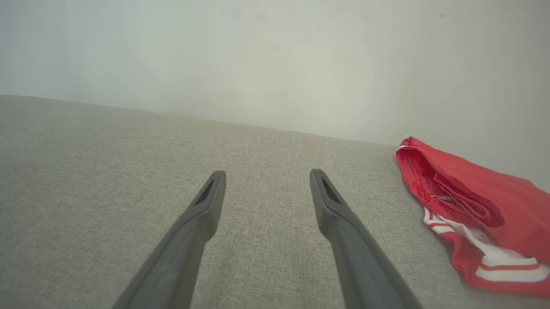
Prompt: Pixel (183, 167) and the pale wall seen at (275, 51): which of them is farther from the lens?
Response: It would be the pale wall seen at (275, 51).

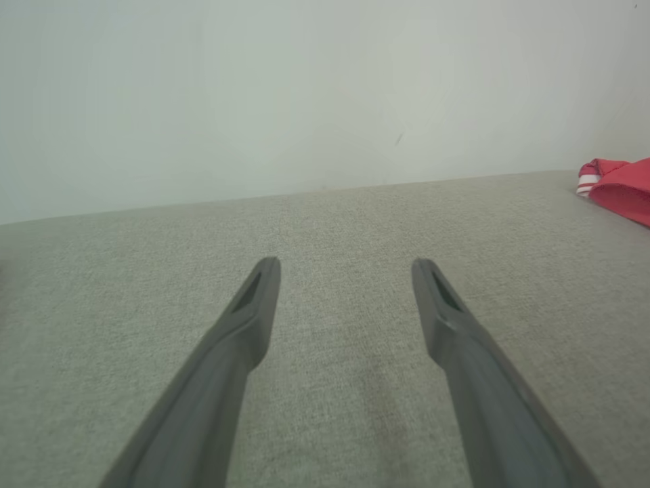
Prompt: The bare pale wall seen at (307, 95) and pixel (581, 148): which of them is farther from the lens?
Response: It would be pixel (581, 148).

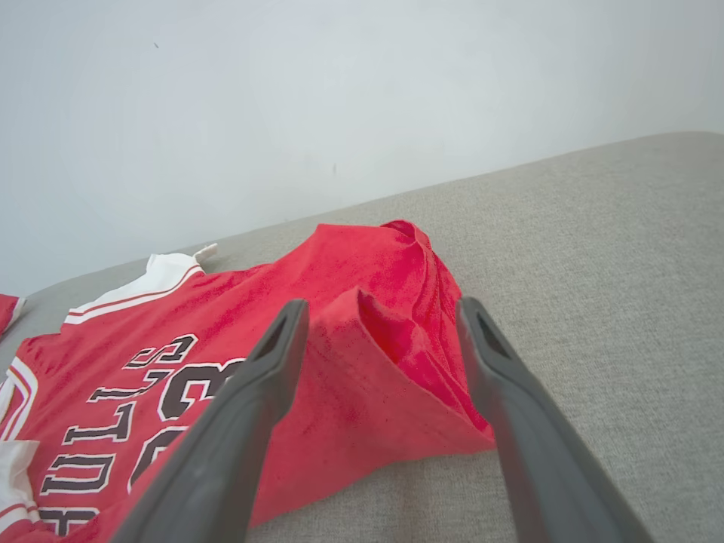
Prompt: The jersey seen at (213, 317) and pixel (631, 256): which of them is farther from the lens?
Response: It would be the jersey seen at (213, 317).

